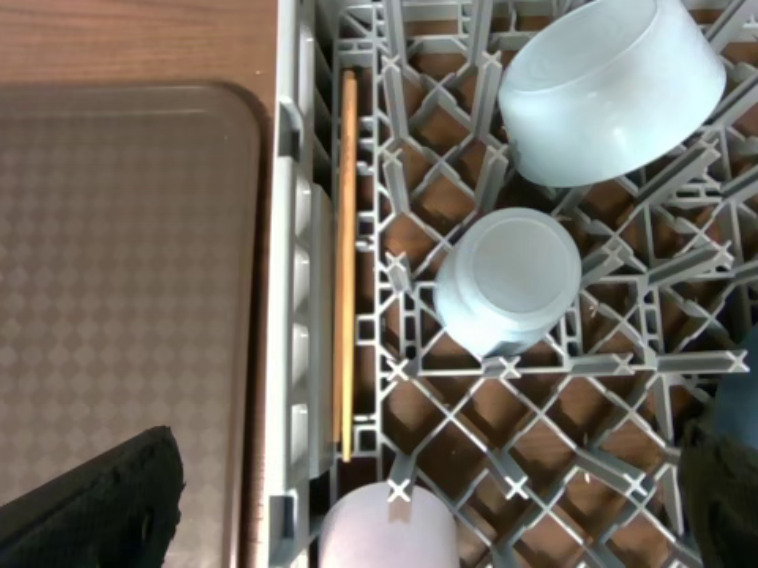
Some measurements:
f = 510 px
Looking at the gripper, is the white bowl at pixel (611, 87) off to its left or its right? Right
find the forward offset of the white bowl from the fingertips along the gripper's axis 180 millimetres
How much up or down, in end-effector terms, separates the jaws' aim from the white bowl? Up: 55 millimetres
